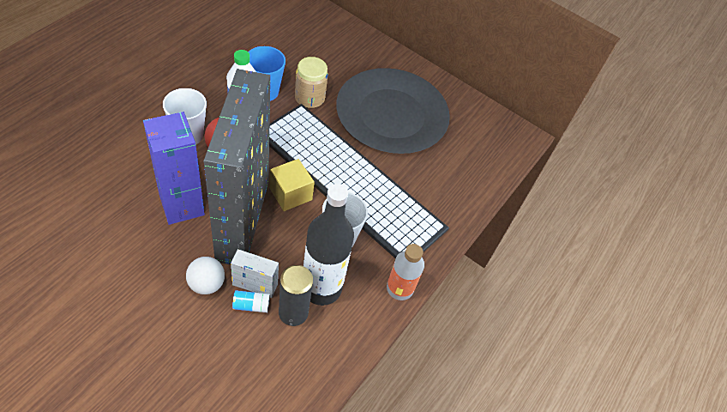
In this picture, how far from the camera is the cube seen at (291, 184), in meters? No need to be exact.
About 1.2 metres.
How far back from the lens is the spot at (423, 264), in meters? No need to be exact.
About 1.1 metres.
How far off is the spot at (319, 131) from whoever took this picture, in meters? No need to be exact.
About 1.4 metres.
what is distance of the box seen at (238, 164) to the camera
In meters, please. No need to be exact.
About 0.9 metres.
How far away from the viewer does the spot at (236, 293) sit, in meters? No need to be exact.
About 1.1 metres.
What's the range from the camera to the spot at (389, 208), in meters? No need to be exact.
About 1.3 metres.
